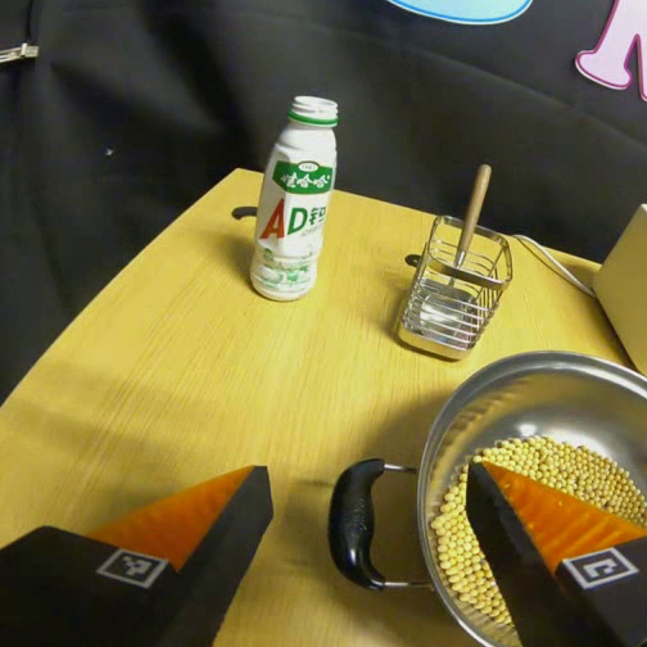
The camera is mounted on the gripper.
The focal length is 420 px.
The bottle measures 5.4 centimeters across.
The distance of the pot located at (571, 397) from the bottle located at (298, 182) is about 28.4 centimeters.
